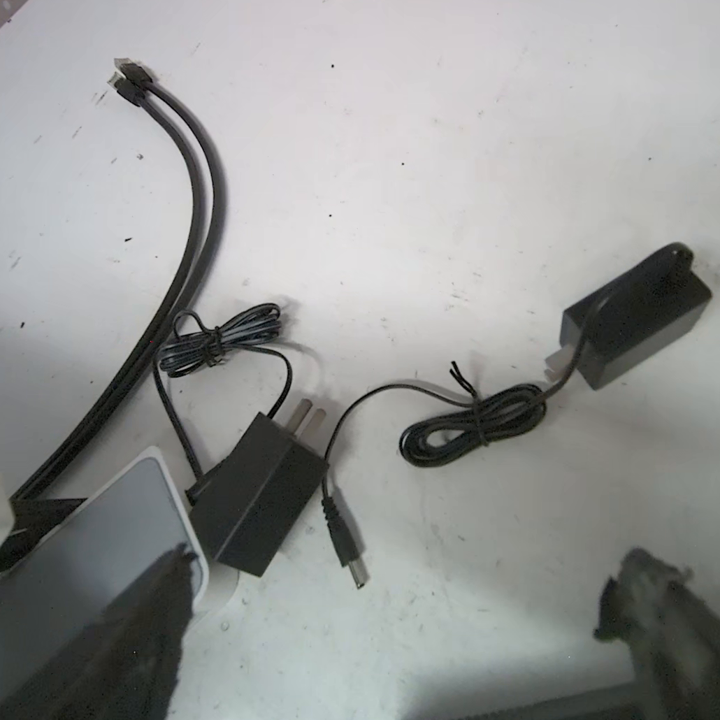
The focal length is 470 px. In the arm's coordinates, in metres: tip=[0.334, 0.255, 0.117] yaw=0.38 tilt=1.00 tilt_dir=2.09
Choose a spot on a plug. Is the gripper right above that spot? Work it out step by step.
Plug: pixel (351, 554)
Going straight down, the gripper lands at: (459, 581)
Offset right in the image: about -0.043 m
Offset up in the image: about 0.009 m
Image right, in the arm's axes = (cos(yaw), sin(yaw)) = (cos(0.38), sin(0.38)) = (0.929, 0.371)
Image up, in the arm's axes = (-sin(yaw), cos(yaw)) = (-0.371, 0.929)
Move = offset right * image right + offset up * image up = -0.043 * (0.929, 0.371) + 0.009 * (-0.371, 0.929) = (-0.043, -0.008) m
Target = tip + move = (0.334, 0.255) + (-0.043, -0.008) = (0.291, 0.247) m
Distance to move = sqrt((-0.043)^2 + (-0.008)^2) = 0.044 m
Lined up (within 0.02 m)? 0.044 >= 0.02, so no
